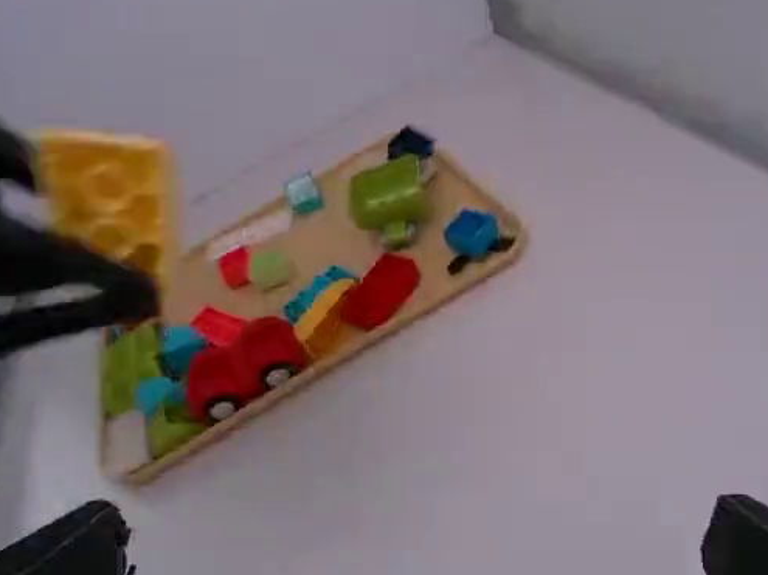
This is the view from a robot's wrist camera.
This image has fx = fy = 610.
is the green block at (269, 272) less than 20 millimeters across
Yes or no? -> No
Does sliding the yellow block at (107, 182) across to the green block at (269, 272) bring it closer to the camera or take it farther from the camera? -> Farther
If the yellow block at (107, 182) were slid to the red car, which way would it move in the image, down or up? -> Down
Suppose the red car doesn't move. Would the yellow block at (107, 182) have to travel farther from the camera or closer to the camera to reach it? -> Farther
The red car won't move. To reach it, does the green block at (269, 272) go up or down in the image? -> Down
